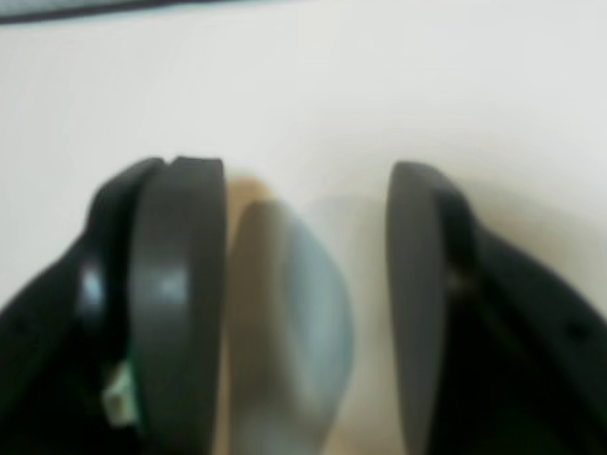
1. Find out if the surface at (352, 339) is farther than 6 centimeters from the camera
Write 1 for yes and 0 for no.
1
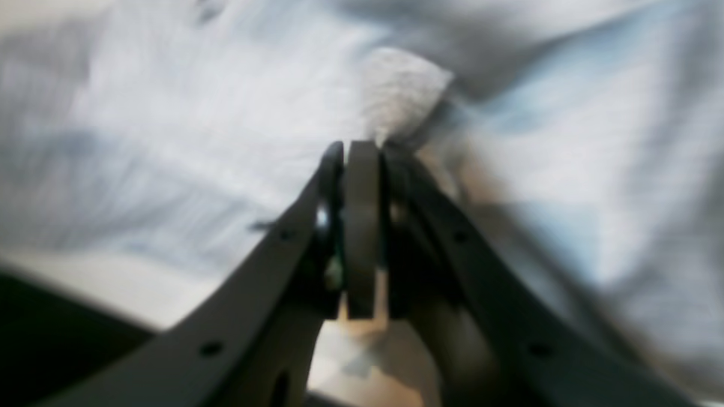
2. Find out if the surface at (662, 195) is farther than 5 centimeters from the camera
Write 1 for yes and 0 for no.
1
